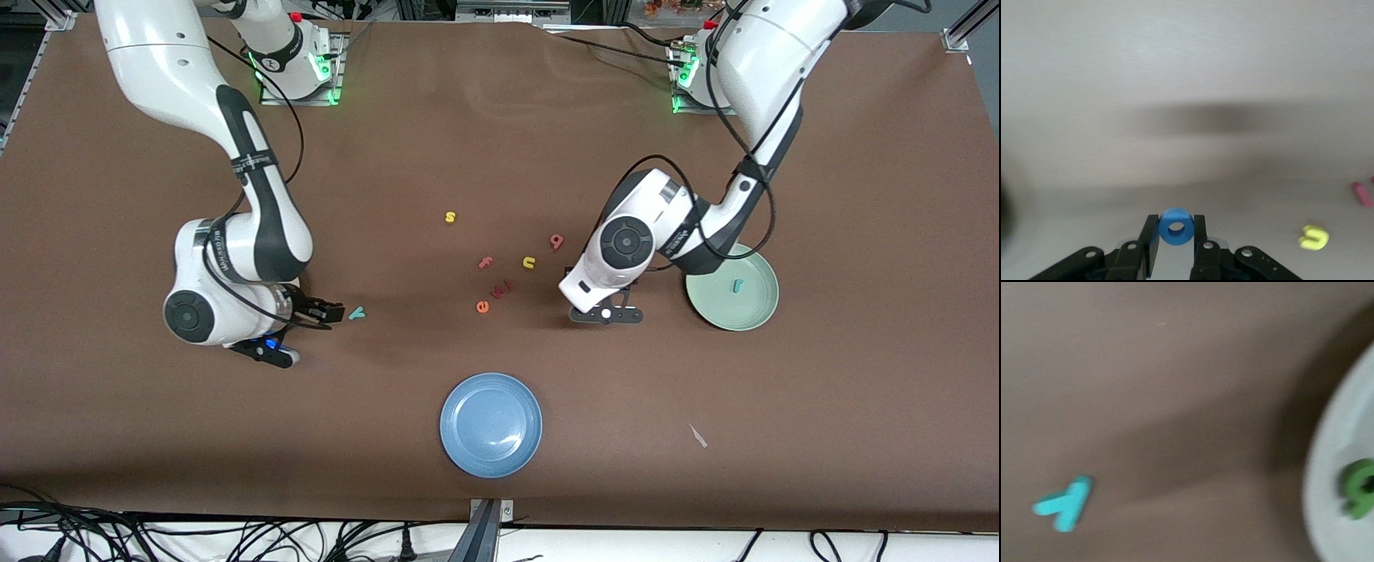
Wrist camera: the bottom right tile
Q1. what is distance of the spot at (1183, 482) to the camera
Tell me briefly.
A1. 22.4 cm from the camera.

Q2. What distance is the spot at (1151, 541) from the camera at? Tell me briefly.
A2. I'd say 23.9 cm.

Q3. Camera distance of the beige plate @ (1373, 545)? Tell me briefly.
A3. Somewhere near 23.6 cm.

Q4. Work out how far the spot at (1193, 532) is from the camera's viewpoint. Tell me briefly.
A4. Approximately 23.8 cm.

